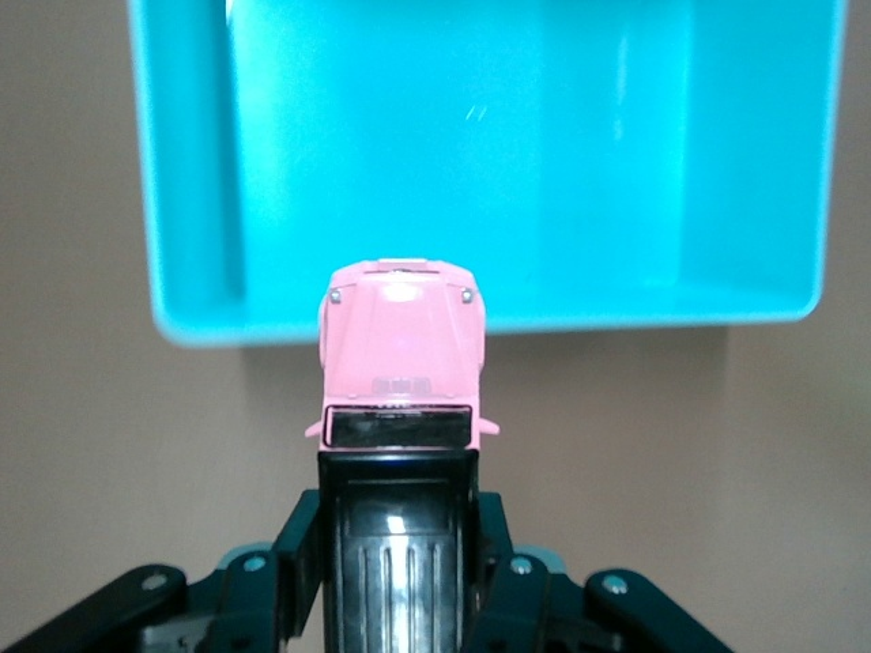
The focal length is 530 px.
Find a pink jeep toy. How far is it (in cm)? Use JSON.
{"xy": [403, 347], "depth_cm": 16.2}
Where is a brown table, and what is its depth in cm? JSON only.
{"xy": [82, 449], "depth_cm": 30.2}
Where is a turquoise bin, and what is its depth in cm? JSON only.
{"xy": [191, 178], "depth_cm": 23.9}
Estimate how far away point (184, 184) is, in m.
0.23
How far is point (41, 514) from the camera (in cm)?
30.1
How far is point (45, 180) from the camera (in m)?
0.28
